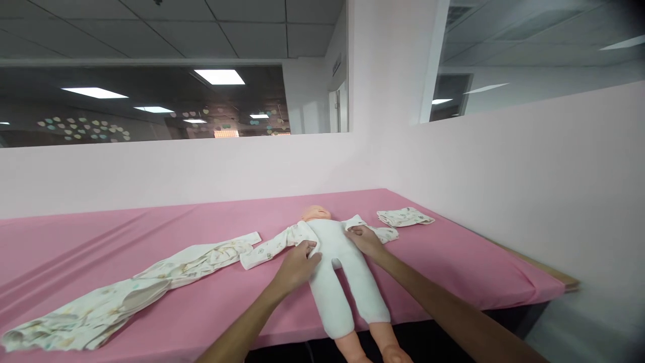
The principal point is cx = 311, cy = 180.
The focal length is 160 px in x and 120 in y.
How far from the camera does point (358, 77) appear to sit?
0.809 meters

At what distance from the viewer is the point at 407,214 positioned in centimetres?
64.3

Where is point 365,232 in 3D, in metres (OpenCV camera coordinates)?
(0.143, 0.181, 0.424)

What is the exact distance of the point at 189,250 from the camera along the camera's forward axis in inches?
19.03

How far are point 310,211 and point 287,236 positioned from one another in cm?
14.2

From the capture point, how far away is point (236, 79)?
89.17 inches

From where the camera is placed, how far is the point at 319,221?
536 millimetres

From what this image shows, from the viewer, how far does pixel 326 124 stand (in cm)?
209.1

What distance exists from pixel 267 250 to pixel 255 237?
141 millimetres

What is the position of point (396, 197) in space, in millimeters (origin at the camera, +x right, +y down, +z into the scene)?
(484, 121, 918)

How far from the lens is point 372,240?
0.389 m

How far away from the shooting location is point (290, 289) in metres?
0.270

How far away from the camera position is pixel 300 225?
1.647ft

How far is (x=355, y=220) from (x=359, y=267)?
18.1cm

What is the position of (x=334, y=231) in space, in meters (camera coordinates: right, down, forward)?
(0.066, 0.194, 0.464)

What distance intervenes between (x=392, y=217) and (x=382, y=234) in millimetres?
149

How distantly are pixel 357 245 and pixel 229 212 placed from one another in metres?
0.724
